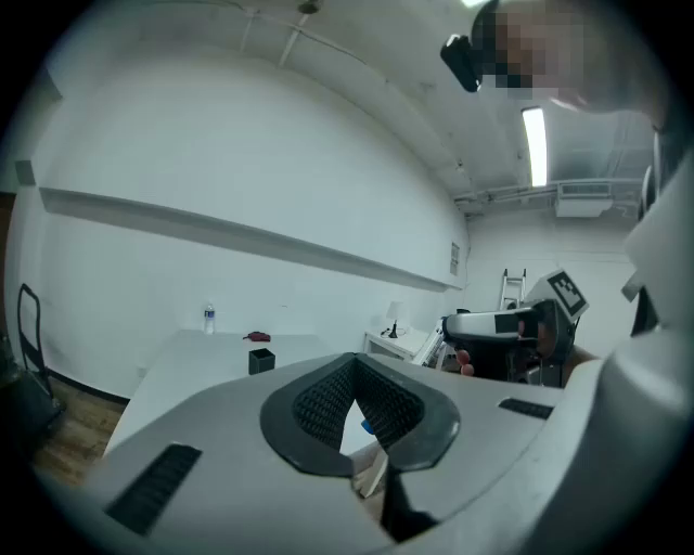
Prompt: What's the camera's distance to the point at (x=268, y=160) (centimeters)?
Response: 85.4 centimeters

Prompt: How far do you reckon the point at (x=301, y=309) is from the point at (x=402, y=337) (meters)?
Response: 0.991 meters

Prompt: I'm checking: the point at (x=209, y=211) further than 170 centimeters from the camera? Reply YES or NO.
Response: NO

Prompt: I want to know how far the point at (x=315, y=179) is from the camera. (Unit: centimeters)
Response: 105.1 centimeters

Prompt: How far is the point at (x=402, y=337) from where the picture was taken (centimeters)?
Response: 149.3 centimeters

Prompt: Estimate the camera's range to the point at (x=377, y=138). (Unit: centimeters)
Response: 139.5 centimeters

